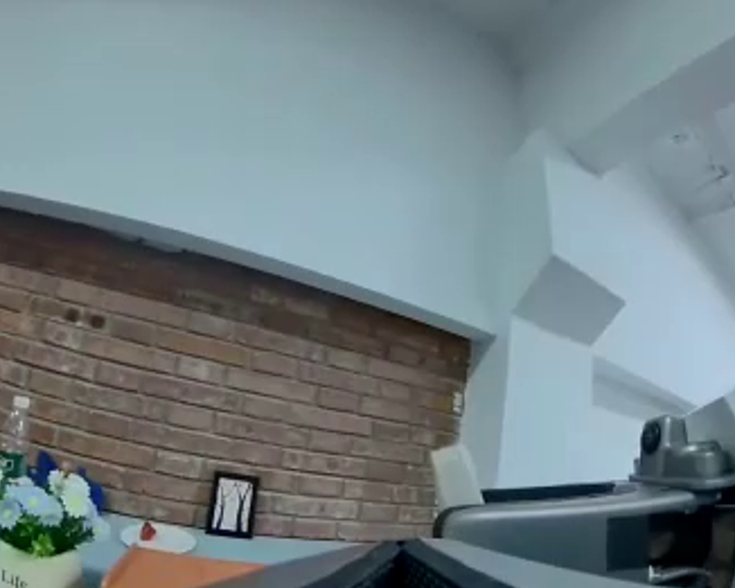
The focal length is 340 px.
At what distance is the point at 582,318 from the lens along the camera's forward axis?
3.347ft

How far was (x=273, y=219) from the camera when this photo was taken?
857 millimetres

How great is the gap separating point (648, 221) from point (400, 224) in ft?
6.07

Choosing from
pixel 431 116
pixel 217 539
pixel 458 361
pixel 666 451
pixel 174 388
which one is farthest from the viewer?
pixel 431 116

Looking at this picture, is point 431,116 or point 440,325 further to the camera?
point 431,116

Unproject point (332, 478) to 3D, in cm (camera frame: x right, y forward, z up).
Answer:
(-10.0, 81.0, -48.5)

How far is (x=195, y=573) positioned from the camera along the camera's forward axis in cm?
33.1

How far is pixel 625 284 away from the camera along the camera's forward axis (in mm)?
1017

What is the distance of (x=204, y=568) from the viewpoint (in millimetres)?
346

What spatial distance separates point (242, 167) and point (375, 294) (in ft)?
1.57

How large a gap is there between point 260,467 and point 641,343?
1.68 metres

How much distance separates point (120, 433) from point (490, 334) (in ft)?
3.43

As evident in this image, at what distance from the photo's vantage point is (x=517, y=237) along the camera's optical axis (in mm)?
1061

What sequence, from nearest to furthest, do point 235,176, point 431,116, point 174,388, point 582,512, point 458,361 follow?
point 582,512
point 174,388
point 235,176
point 458,361
point 431,116

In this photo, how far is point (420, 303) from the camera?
936 mm

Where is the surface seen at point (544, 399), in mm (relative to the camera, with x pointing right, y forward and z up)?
(540, 918, -305)

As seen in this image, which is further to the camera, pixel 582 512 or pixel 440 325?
pixel 440 325

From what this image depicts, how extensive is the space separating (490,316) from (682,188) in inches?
96.74

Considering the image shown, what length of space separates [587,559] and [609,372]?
5.028 ft

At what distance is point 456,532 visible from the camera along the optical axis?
9.5 centimetres

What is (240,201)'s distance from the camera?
33.12 inches

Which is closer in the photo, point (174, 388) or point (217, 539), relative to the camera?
point (217, 539)

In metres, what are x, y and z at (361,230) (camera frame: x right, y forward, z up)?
(-0.016, 0.942, 0.172)
